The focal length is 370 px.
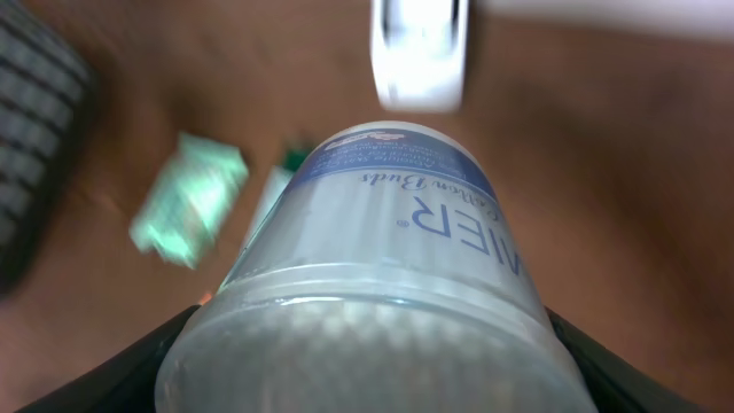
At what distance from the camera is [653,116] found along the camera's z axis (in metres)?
0.351

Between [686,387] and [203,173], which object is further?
[203,173]

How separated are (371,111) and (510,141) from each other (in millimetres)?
148

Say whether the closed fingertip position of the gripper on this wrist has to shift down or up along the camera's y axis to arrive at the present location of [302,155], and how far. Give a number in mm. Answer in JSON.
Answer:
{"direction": "up", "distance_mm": 88}

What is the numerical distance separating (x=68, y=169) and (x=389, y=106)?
410 mm

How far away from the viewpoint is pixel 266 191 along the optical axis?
1.245 feet

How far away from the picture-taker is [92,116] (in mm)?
477

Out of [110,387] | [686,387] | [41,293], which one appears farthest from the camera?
[41,293]

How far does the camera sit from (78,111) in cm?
46.0

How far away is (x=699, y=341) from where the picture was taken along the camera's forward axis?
0.307 meters

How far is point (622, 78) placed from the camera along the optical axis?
1.192 feet

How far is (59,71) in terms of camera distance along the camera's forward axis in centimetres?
42.4

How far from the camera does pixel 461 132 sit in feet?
1.255

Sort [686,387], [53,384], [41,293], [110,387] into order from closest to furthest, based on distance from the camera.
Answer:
[110,387] → [686,387] → [53,384] → [41,293]

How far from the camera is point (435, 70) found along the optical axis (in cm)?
36.1

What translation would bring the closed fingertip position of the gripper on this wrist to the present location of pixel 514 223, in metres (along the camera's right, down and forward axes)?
(0.144, -0.017, 0.260)

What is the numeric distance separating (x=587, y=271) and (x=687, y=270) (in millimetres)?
80

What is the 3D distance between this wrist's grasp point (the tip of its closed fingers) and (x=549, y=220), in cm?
30.9

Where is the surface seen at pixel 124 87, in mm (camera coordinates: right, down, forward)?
(-309, -151, 477)

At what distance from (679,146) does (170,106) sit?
54.8 centimetres

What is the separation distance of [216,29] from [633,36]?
1.550 feet

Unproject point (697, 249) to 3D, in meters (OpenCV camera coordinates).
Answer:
(0.291, 0.039, 0.321)

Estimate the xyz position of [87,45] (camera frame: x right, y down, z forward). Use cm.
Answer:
(-37.8, -21.9, 50.5)

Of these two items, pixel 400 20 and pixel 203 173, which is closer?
pixel 400 20

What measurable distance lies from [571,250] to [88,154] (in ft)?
1.843

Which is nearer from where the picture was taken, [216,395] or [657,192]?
[216,395]

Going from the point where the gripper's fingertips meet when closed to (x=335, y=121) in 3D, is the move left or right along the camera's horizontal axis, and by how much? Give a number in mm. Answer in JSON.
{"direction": "left", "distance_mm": 31}
